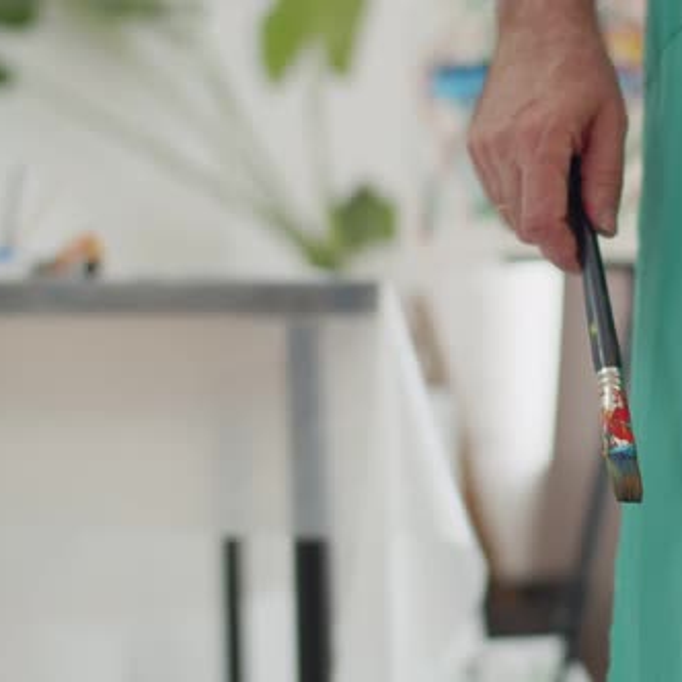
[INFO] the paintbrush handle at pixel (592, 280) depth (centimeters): 93.4
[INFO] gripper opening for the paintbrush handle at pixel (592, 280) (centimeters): 1.1
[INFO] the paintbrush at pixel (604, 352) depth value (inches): 36.1
